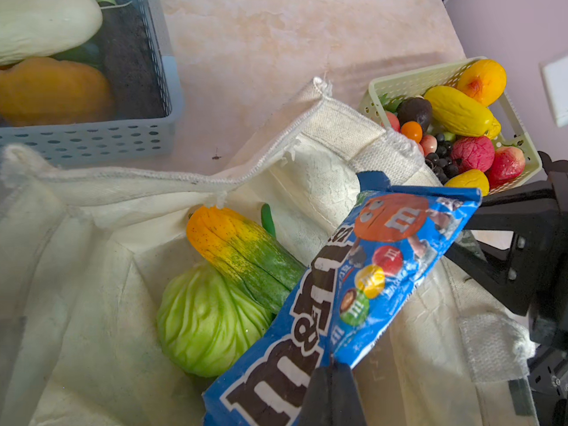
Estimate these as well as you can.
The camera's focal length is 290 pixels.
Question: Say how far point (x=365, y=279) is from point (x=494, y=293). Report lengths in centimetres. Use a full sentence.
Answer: Going straight from point (x=365, y=279) to point (x=494, y=293) covers 13 centimeters.

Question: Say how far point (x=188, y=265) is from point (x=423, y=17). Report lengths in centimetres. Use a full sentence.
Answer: Going straight from point (x=188, y=265) to point (x=423, y=17) covers 63 centimeters.

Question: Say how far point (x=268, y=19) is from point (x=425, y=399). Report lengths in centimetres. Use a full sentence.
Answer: Going straight from point (x=268, y=19) to point (x=425, y=399) covers 49 centimeters.

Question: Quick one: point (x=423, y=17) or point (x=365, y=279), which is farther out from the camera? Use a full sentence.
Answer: In this photo, of point (x=365, y=279) and point (x=423, y=17), the more distant one is point (x=423, y=17).

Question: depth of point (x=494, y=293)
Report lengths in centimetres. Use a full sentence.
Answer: Point (x=494, y=293) has a depth from the camera of 17 centimeters.

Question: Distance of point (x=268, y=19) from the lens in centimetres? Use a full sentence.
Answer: Seen from the camera, point (x=268, y=19) lies at a depth of 45 centimeters.

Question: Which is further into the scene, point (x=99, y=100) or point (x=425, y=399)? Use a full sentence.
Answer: Of point (x=99, y=100) and point (x=425, y=399), the more remote from the camera is point (x=99, y=100).

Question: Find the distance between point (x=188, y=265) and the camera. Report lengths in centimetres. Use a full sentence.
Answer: From where the picture was taken, point (x=188, y=265) is about 30 centimeters away.

